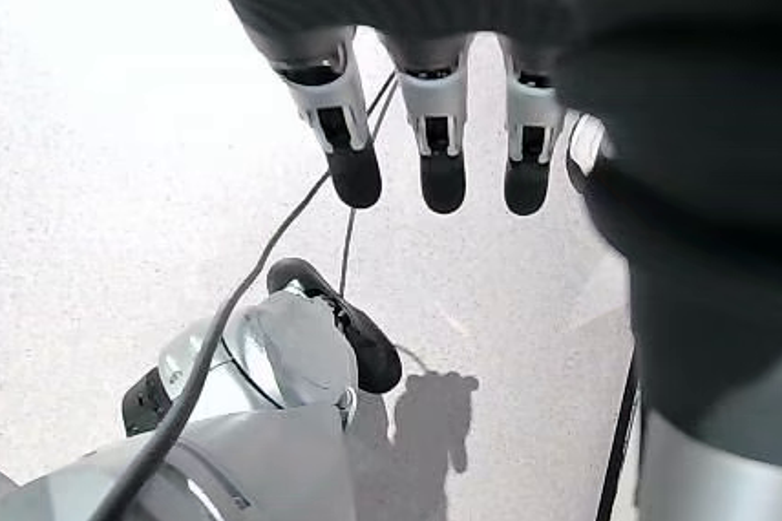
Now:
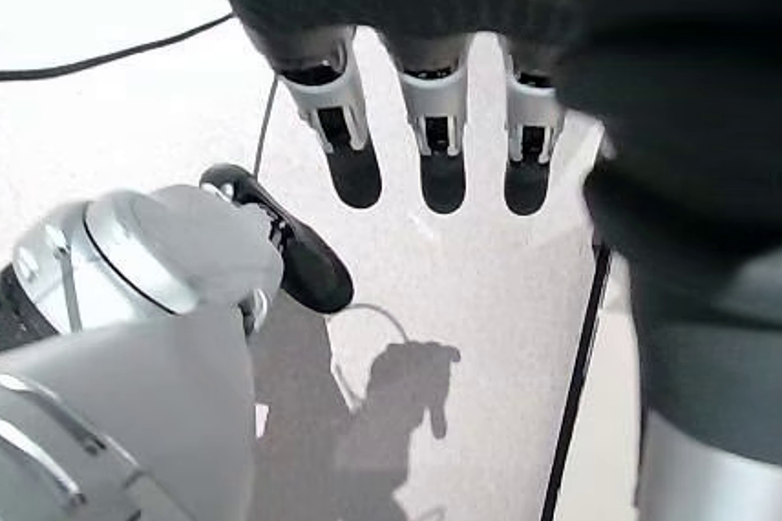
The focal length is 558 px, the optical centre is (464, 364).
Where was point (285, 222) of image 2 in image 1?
[343, 310]
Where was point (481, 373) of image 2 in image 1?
[520, 450]
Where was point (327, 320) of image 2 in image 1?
[375, 398]
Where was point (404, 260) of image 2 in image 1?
[449, 342]
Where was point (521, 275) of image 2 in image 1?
[561, 355]
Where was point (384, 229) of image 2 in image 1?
[432, 313]
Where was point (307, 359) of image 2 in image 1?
[355, 435]
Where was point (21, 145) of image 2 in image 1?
[113, 244]
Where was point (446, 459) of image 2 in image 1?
out of view
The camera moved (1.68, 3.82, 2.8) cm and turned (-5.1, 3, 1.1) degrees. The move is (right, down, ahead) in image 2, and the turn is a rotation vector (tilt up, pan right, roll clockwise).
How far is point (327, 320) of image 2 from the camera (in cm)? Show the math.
Match in image 1: (375, 398)
Lens distortion: small
Without the rotation = (375, 398) rotated by (5.1, -3, -1.1) degrees = (345, 350)
Parallax in y = 350 - 320 = 30 px
Pixels from centre = 350 - 364 = -14 px
Depth = (focal length * move down - pixels from centre * move ahead) / parallax = (558 * 3.82 - (-14) * 2.8) / 30 = (2131.56 - (-39.2)) / 30 = 2170.76 / 30 = 72.4 cm
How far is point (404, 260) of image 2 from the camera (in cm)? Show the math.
Match in image 1: (449, 342)
Lens distortion: small
Without the rotation = (449, 342) rotated by (5.1, -3, -1.1) degrees = (419, 292)
Parallax in y = 292 - 260 = 32 px
Pixels from centre = 292 - 364 = -72 px
Depth = (focal length * move down - pixels from centre * move ahead) / parallax = (558 * 3.82 - (-72) * 2.8) / 32 = (2131.56 - (-201.6)) / 32 = 2333.16 / 32 = 72.9 cm
